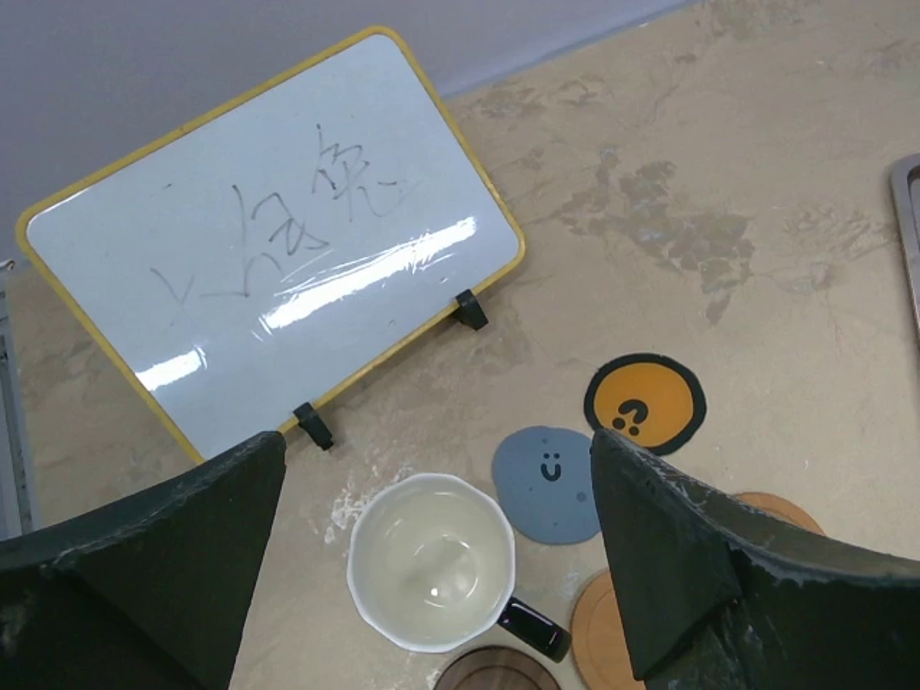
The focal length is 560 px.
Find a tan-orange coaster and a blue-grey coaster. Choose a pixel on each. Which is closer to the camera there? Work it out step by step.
Tan-orange coaster: at (598, 643), depth: about 35.2 cm
Blue-grey coaster: at (541, 466), depth: about 40.8 cm
Compare the depths: 35.2 < 40.8
Answer: tan-orange coaster
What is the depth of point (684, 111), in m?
0.554
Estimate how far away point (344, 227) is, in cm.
41.4
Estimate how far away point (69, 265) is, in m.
0.359
